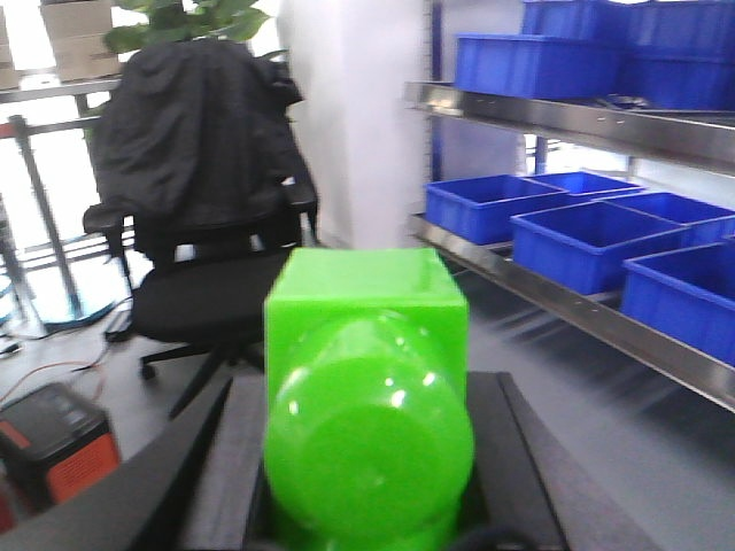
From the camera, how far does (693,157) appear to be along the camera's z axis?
124.9 cm

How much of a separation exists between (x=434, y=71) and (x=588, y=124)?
35.67 inches

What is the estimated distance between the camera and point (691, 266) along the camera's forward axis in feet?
5.34

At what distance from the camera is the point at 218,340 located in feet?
5.38

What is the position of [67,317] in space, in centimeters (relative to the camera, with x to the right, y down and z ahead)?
(-121.4, 28.2, 245.8)

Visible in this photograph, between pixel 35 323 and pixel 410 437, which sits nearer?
pixel 410 437

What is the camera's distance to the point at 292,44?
2554 mm

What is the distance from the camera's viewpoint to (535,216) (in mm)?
1912

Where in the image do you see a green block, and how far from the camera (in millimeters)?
(365, 333), 86 millimeters

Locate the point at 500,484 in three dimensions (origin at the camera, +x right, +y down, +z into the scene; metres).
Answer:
(0.021, 0.033, 0.080)

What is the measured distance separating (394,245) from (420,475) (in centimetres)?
235.3

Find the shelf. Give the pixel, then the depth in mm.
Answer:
(551, 301), 1739 mm

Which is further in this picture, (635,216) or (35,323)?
(35,323)

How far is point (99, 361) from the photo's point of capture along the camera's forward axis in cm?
220.1

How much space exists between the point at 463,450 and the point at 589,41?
1862mm

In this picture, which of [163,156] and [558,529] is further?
[163,156]

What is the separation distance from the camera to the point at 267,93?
1.94 metres

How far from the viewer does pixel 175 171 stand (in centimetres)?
183.8

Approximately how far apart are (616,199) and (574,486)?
2.29 meters
